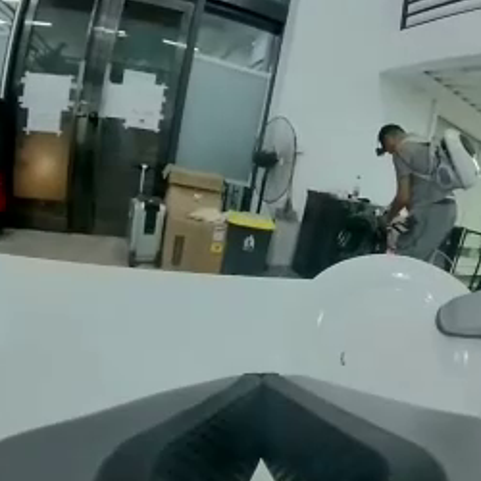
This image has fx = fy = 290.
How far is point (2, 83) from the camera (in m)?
1.959
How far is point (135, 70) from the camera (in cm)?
243.2
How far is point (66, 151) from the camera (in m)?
2.411
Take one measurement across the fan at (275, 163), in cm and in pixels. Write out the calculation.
Physical size: about 85.0 cm
Endpoints: (275, 118), (275, 202)
Size in pixels = 202 - 118 = 84 px
